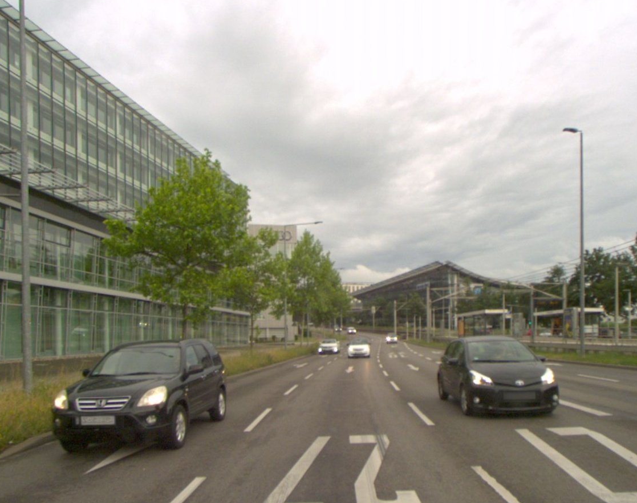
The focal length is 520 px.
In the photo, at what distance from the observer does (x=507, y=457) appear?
6579 mm

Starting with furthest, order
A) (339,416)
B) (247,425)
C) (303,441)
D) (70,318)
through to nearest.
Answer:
(70,318) > (339,416) > (247,425) > (303,441)

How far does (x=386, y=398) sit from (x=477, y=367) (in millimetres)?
3903

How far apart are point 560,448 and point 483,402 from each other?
2457mm

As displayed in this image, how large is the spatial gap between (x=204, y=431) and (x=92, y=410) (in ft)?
10.2

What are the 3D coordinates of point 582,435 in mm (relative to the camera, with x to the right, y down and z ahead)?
(4192, 2899, 7779)

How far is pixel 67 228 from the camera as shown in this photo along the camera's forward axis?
101 feet

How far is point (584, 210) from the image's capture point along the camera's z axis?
2571cm

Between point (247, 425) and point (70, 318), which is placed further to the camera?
point (70, 318)

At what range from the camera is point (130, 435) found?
266 inches

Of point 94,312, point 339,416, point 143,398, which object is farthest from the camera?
point 94,312

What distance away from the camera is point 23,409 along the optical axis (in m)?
10.4

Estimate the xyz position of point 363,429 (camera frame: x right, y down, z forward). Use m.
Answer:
(0.81, 3.24, 9.02)

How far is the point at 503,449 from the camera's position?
7030 mm

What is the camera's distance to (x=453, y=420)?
381 inches

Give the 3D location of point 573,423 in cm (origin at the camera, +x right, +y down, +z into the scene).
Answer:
(459, 307, 885)

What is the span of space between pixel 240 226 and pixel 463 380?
14389mm

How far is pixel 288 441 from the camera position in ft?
27.2

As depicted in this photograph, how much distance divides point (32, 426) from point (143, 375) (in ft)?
7.36

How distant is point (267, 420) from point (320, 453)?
11.4ft

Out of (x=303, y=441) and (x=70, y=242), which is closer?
(x=303, y=441)

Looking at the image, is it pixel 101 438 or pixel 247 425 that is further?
pixel 247 425

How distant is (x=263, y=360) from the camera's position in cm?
2939
